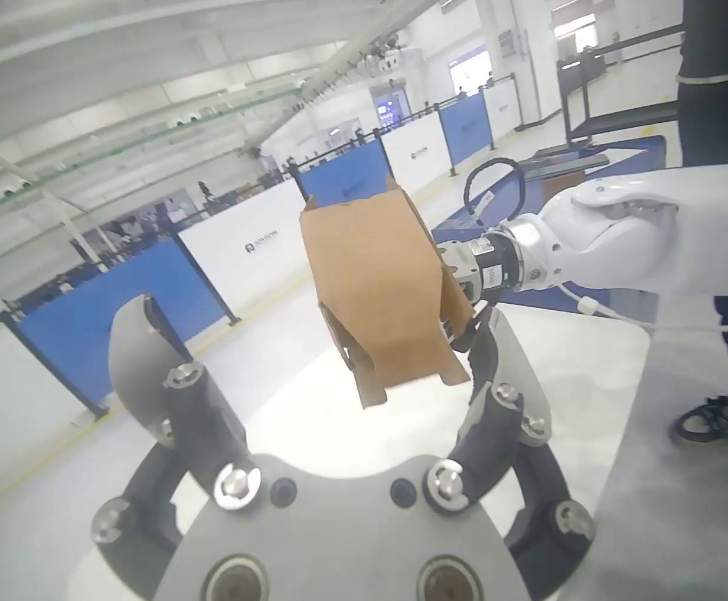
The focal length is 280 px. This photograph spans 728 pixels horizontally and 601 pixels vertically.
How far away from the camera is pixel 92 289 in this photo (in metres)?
2.352

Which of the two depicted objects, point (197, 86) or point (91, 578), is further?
point (197, 86)

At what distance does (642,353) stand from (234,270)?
326.1 centimetres

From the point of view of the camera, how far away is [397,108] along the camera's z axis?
6.007 m

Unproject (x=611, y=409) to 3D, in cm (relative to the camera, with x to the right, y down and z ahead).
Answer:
(34.3, 15.0, 39.0)

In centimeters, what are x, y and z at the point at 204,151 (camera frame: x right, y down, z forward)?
(-281.3, -263.1, 469.8)

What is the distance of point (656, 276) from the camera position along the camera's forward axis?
267 millimetres

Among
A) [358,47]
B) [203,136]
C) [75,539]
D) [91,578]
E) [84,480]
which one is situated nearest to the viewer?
[91,578]

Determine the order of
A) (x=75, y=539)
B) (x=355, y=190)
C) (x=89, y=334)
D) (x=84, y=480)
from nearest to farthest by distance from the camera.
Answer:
(x=75, y=539)
(x=84, y=480)
(x=89, y=334)
(x=355, y=190)

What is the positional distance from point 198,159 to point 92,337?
3.642m

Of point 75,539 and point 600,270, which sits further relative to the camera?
point 75,539

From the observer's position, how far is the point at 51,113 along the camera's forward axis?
3.039 metres

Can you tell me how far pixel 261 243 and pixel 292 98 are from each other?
154.21 inches

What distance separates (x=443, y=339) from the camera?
0.162m

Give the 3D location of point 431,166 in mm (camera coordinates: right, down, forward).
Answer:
(1069, -2100, 4450)

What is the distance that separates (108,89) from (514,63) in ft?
20.835

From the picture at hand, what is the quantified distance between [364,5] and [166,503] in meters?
7.387

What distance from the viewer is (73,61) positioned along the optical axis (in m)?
2.729

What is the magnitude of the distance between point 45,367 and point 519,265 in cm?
360.0

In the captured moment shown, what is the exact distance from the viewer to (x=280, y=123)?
5.284m

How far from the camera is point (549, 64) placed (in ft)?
15.349

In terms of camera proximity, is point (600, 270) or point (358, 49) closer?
point (600, 270)

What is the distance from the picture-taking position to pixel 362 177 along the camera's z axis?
3747 mm
